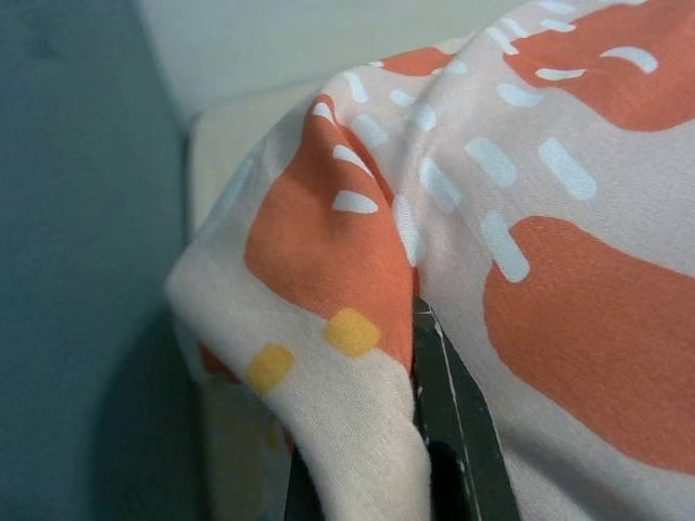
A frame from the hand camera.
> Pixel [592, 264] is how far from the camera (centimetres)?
~9.0 centimeters.
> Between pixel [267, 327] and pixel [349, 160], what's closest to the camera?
Pixel [267, 327].
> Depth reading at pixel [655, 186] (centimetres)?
~9.5 centimeters.
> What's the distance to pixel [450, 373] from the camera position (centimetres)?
~7.6 centimeters.
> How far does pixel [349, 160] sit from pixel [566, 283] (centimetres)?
~5.5 centimeters.
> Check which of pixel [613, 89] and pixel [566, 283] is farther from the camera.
Pixel [613, 89].
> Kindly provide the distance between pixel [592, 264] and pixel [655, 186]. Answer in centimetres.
~2.5 centimeters.
